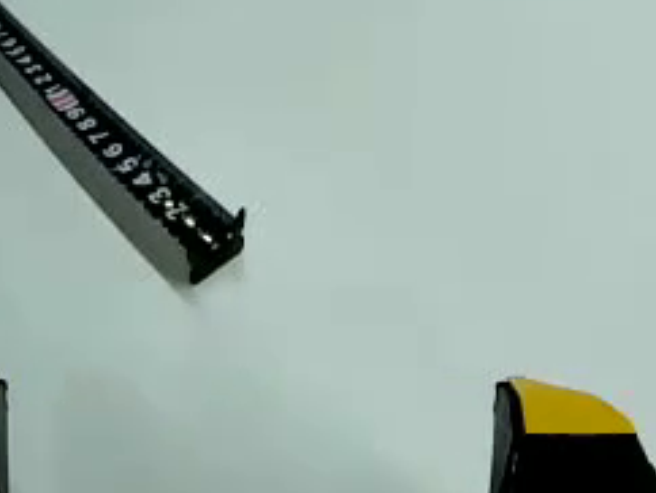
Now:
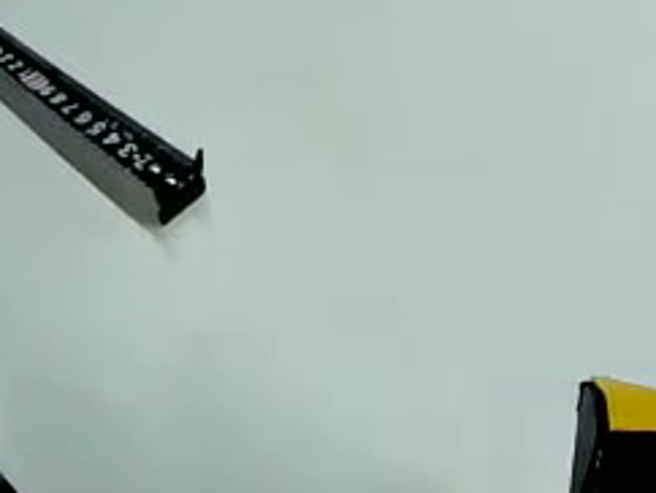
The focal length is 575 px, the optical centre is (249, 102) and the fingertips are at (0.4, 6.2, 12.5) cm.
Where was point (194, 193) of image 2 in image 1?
[230, 253]
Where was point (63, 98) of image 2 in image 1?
[92, 124]
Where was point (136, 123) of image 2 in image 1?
[172, 165]
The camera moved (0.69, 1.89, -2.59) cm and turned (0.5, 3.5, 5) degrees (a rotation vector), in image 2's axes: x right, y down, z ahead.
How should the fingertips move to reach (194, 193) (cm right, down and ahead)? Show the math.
Same point in image 1: (230, 253)
Lens distortion: small
With the camera's turn undone = (230, 253) rotated by (-0.5, -3.5, -5) degrees = (208, 261)
Disparity in y = 261 − 193 = 68 px
Pixels from centre = 261 − 102 = 159 px
Depth = (focal length × move down − pixels from centre × move ahead) ÷ disparity = (575 × 1.89 − 159 × (-2.59)) ÷ 68 = (1086.75 − (-411.81)) ÷ 68 = 1498.56 ÷ 68 = 22.0 cm
Right of the camera = (x − centre x) × depth ÷ focal length = (194 − 249) × 22.0 ÷ 575 = -2.1 cm
Down from the camera = (y − centre y) × depth ÷ focal length = (193 − 102) × 22.0 ÷ 575 = 3.5 cm
From the fingertips = (right, down, depth) − fingertips = (-2.1, 3.5, 22.0) − (0.4, 6.2, 12.5) = (-2.5, -2.7, 9.5) cm
If I closed now, would that point be between the fingertips? no
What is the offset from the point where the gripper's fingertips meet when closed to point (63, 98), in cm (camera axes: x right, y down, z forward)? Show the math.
Same point in image 1: (92, 124)
Lens distortion: small
With the camera's turn undone = (92, 124) rotated by (-0.5, -3.5, -5) degrees = (56, 145)
Disparity in y = 145 − 98 = 47 px
Pixels from centre = 145 − 102 = 43 px
Depth = (focal length × move down − pixels from centre × move ahead) ÷ disparity = (575 × 1.89 − 43 × (-2.59)) ÷ 47 = (1086.75 − (-111.37)) ÷ 47 = 1198.12 ÷ 47 = 25.5 cm
Right of the camera ≈ -8.5 cm
Down from the camera ≈ -0.2 cm
From the fingertips = (right, down, depth) − fingertips = (-8.5, -0.2, 25.5) − (0.4, 6.2, 12.5) = (-8.9, -6.4, 13.0) cm
If I closed now, would that point be between the fingertips? no
